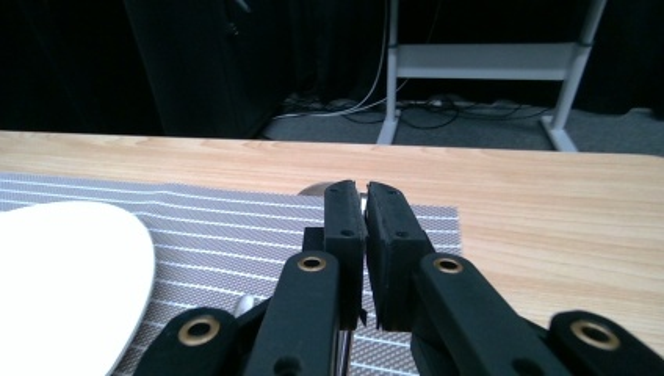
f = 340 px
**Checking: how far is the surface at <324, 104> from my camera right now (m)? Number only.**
1.92

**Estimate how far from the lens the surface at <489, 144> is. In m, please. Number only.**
1.44

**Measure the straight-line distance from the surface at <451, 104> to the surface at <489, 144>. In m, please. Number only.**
0.43

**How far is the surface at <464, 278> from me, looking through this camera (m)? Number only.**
0.07

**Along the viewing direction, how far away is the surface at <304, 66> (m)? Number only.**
1.87

